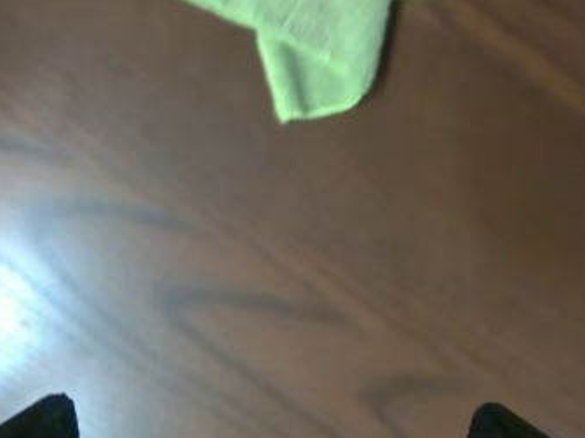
### What distance is pixel x=390, y=263 from the camera at? Reply in plain English.
From the viewpoint of this photo, pixel x=390, y=263 is 348 millimeters away.

### Estimate the distance between the camera and pixel x=265, y=334. Reply in plain English.
The depth of pixel x=265, y=334 is 345 millimeters.

### How far apart, point to point, are pixel x=232, y=18 and pixel x=60, y=188? Reply in plain English.
A straight line from pixel x=232, y=18 to pixel x=60, y=188 would be 145 millimeters long.

